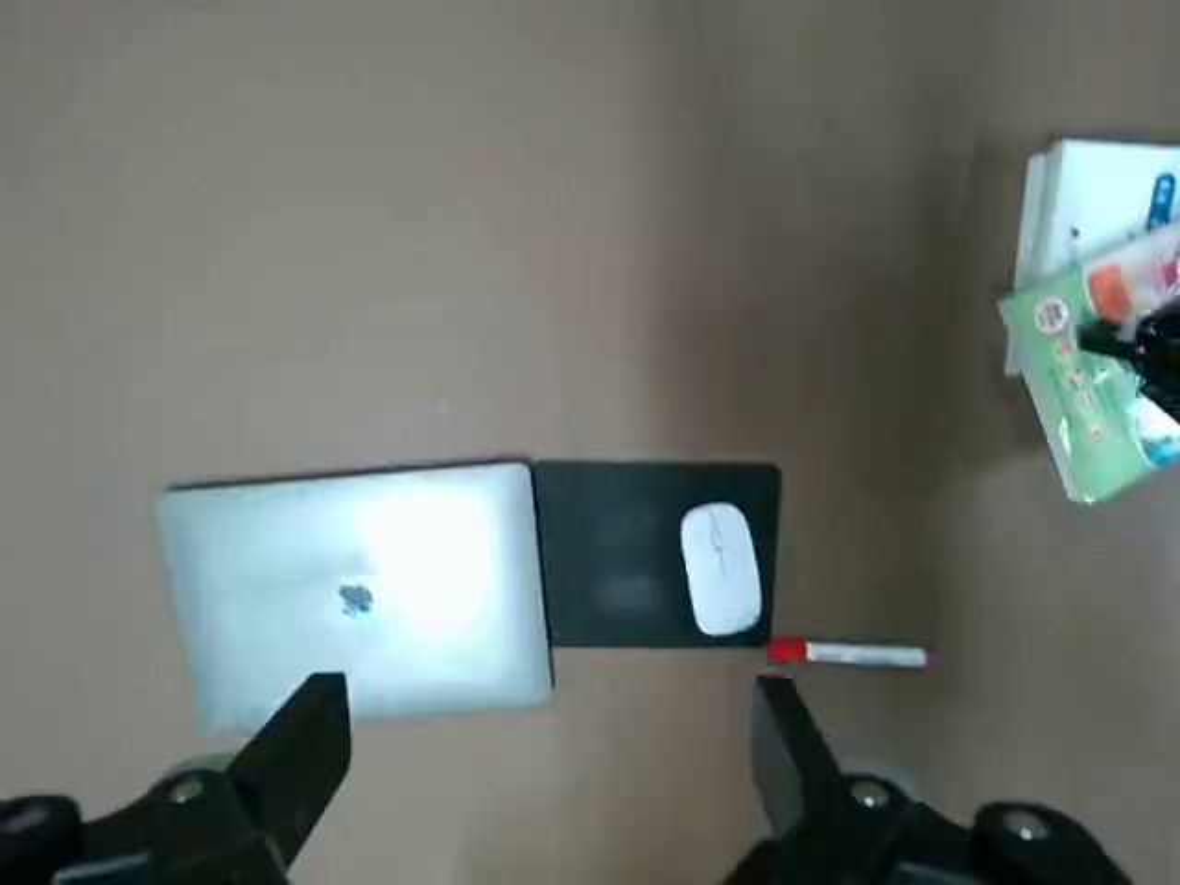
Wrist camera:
**Tell me how wide the laptop at 395,579 is.
[A] 12.3 cm
[B] 35.5 cm
[C] 20.9 cm
[D] 7.3 cm**
[C] 20.9 cm

**Longest visible extent of the laptop at 395,579?
[A] 19.4 cm
[B] 30.6 cm**
[B] 30.6 cm

